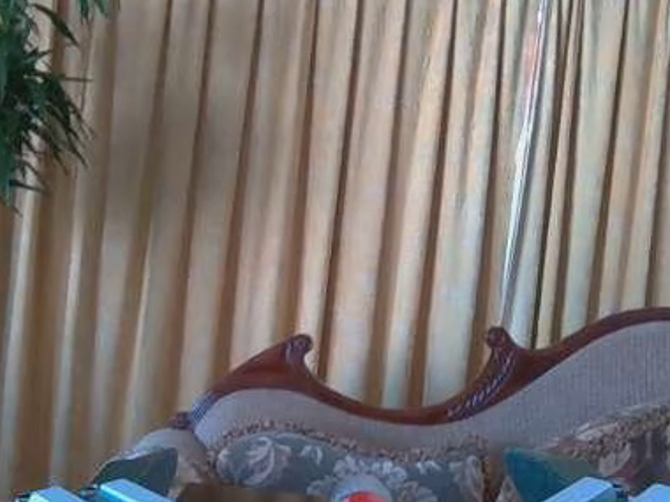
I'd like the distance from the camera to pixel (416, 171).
8.3ft

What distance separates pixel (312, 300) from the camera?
8.3ft

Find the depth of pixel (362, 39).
8.4ft

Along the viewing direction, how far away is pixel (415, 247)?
8.3ft

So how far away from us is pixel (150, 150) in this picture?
8.3ft

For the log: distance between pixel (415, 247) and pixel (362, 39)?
2.5ft

